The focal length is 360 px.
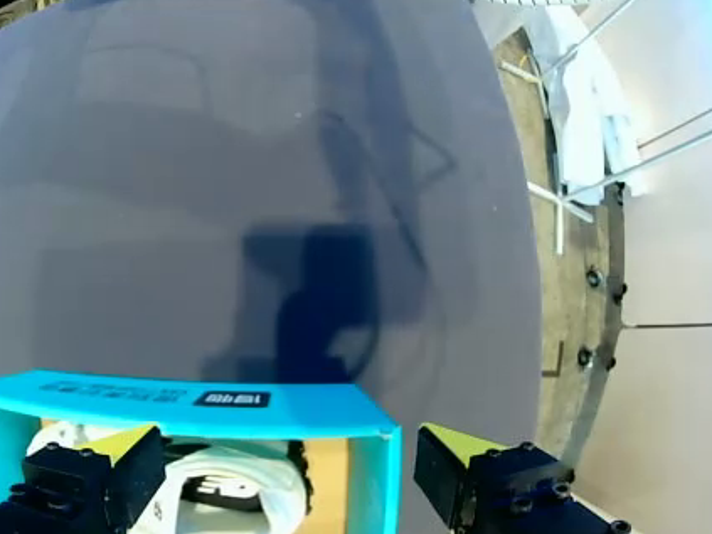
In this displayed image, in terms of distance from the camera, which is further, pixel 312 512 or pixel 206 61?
pixel 206 61

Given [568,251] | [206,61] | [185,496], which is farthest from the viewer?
[568,251]

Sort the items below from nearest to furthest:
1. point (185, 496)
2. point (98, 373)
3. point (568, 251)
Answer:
point (185, 496) → point (98, 373) → point (568, 251)

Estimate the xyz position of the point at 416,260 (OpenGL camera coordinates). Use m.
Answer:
(0.063, 0.007, -0.369)

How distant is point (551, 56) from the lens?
1.336 meters

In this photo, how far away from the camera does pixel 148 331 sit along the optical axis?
306 millimetres

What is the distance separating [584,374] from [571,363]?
4.58 inches

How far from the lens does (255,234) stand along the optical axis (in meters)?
0.341

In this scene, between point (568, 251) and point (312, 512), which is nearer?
point (312, 512)

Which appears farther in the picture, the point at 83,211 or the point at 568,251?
the point at 568,251

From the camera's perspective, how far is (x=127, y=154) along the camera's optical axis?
328 mm

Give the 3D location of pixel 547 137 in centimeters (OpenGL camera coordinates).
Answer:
(91.2, 60.3, -140.9)

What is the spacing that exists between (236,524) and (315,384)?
5.88 inches

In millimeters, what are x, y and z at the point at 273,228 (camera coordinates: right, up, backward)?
(-81, 39, -345)

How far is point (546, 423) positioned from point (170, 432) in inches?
57.81

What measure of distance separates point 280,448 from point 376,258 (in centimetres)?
20.4

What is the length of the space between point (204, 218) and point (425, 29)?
1.338ft

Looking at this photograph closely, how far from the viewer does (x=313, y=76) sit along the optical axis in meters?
0.382

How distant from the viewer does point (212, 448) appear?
0.237 m

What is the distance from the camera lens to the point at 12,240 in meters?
0.283

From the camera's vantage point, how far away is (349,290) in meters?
0.350

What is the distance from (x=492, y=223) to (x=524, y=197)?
6.8cm

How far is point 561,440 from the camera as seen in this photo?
3.979ft
